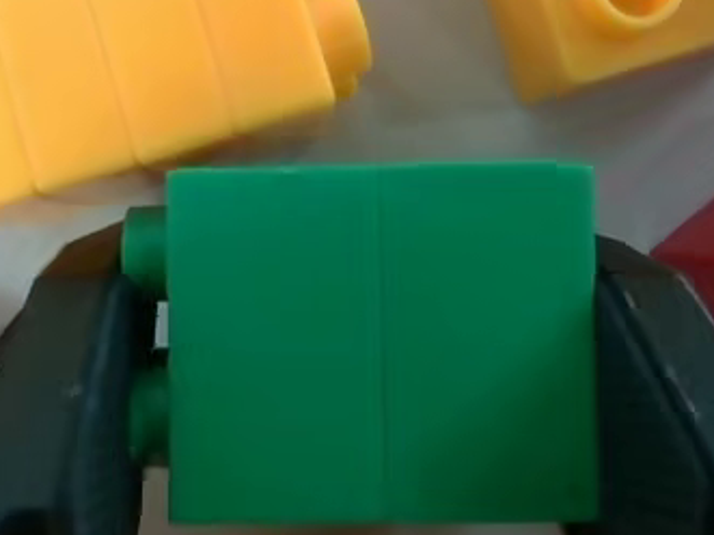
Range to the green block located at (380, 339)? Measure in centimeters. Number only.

7.7

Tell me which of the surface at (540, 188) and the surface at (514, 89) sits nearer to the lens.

surface at (540, 188)

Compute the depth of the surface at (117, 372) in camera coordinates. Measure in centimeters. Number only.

7.6

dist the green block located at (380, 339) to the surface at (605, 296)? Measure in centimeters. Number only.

2.1

